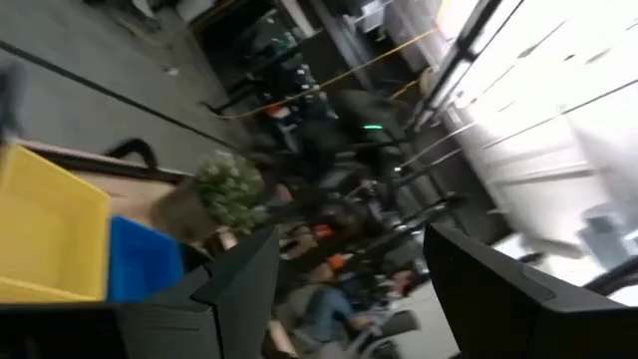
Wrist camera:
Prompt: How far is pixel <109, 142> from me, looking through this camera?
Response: 2.13 m

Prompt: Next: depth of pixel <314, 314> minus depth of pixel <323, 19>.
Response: -1.53 m

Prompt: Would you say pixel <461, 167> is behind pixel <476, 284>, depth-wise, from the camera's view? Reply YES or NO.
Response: YES

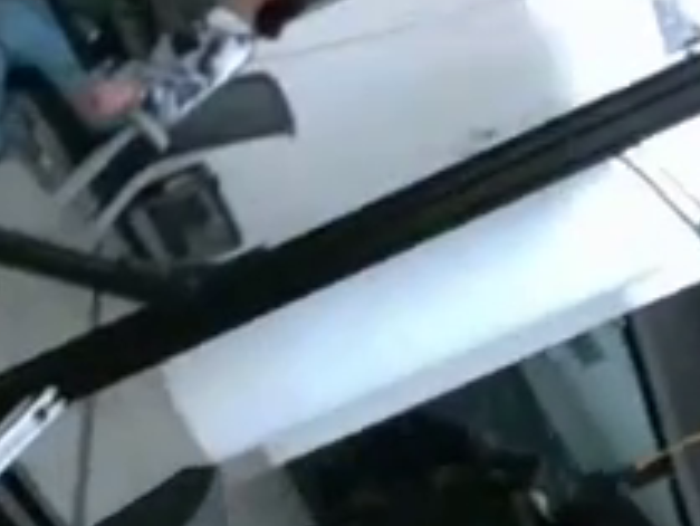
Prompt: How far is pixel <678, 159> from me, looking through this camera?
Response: 4.81 m

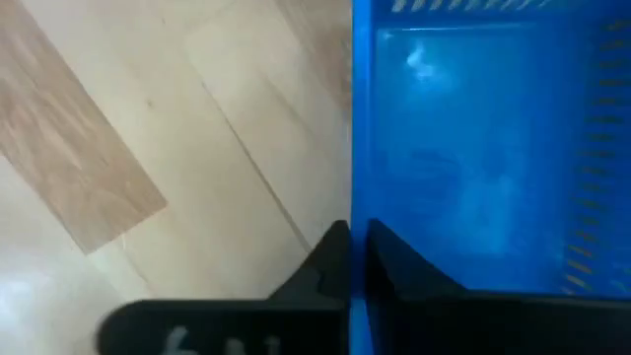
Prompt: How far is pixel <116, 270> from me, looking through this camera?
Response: 0.15 m

